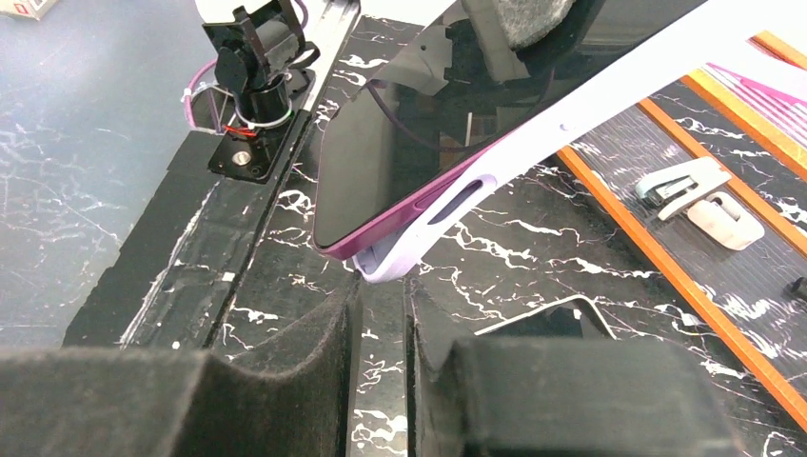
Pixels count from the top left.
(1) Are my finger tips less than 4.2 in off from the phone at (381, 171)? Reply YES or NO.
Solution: YES.
